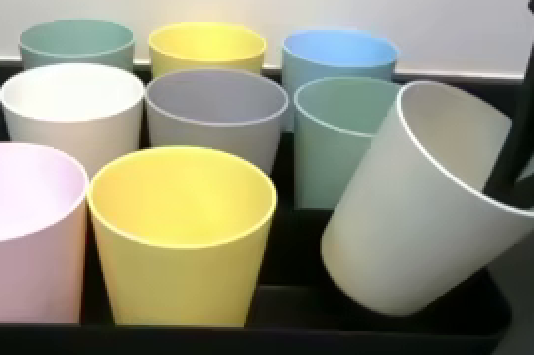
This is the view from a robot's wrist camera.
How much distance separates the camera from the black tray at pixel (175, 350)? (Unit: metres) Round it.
~0.26 metres
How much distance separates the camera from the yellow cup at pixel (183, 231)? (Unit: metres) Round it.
~0.30 metres
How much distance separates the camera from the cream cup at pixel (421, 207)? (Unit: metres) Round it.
~0.24 metres
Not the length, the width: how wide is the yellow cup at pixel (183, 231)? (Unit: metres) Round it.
~0.07 metres
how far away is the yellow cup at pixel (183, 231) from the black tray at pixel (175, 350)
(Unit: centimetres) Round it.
~6 centimetres
